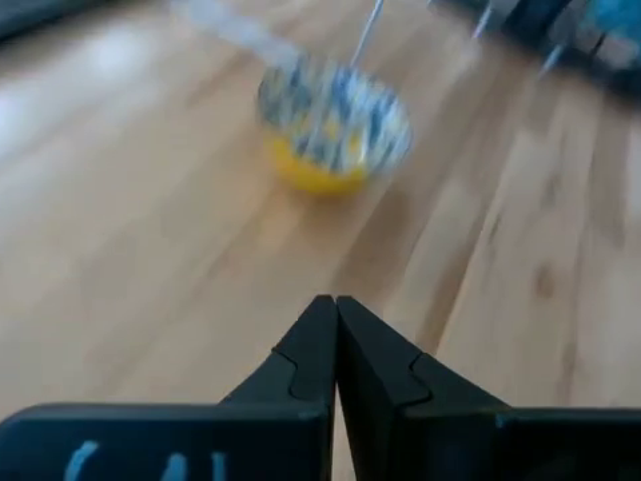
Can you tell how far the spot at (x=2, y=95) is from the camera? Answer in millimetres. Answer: 310 millimetres
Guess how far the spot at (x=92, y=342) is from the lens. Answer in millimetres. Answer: 235 millimetres
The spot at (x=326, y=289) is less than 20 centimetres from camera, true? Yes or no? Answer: no
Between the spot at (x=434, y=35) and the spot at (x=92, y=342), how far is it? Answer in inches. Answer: 21.2 inches
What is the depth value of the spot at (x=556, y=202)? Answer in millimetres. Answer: 439 millimetres
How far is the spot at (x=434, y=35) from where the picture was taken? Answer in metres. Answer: 0.567 metres
